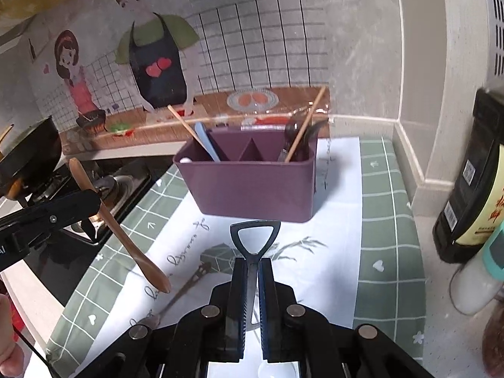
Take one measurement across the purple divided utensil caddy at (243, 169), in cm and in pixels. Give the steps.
Physical size ≈ 12.9 cm
Edges: (241, 217), (246, 130)
Apparent size = √((246 - 241)² + (217 - 130)²) = 87 px
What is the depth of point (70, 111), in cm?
66.3
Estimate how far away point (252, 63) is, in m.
0.414
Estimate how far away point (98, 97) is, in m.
0.581
